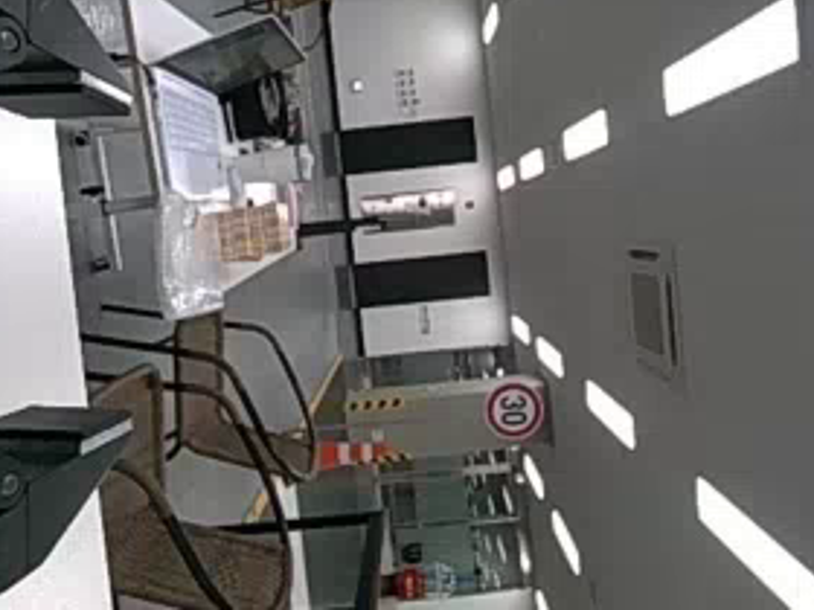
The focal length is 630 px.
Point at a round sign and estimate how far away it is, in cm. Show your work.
Pixel: (513, 402)
Opposite edges: (486, 412), (542, 412)
Apparent span = 542 − 486 = 56 px
True span ≈ 43.2 cm
Depth = focal length × true span / apparent span = 630 × 43.2 / 56 = 486.0 cm
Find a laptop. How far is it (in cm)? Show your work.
Pixel: (254, 50)
Opposite edges: (169, 169), (248, 23)
Apparent span = √((248 − 169)² + (169 − 23)²) = 166 px
True span ≈ 29.5 cm
Depth = focal length × true span / apparent span = 630 × 29.5 / 166 = 112.0 cm
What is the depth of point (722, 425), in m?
3.471
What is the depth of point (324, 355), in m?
7.913
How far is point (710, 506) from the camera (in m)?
3.627
